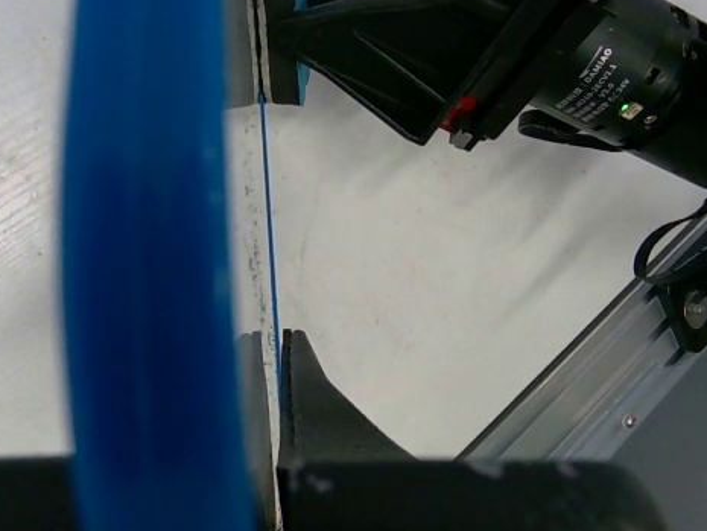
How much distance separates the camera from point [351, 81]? 10.2 inches
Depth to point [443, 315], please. 14.8 inches
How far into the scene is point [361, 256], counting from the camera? 13.7 inches
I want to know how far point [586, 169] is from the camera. 17.1 inches
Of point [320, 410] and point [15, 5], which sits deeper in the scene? Point [15, 5]
